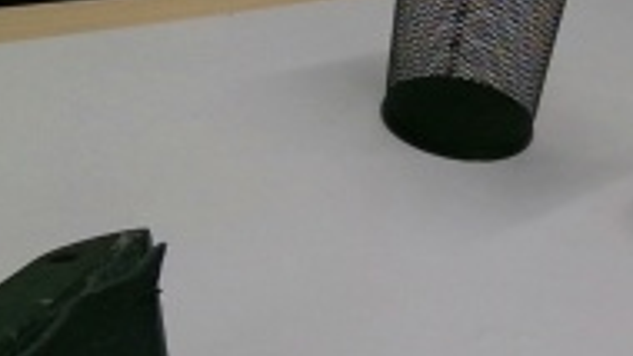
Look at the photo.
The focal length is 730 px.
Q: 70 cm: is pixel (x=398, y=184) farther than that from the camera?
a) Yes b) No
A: b
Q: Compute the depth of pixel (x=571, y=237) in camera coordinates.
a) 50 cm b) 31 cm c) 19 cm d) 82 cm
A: b
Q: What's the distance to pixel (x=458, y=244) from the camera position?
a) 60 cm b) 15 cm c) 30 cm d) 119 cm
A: c
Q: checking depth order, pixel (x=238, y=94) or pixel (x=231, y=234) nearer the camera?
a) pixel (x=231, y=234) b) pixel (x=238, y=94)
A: a
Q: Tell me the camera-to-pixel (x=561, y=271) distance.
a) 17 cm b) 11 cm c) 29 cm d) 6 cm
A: c
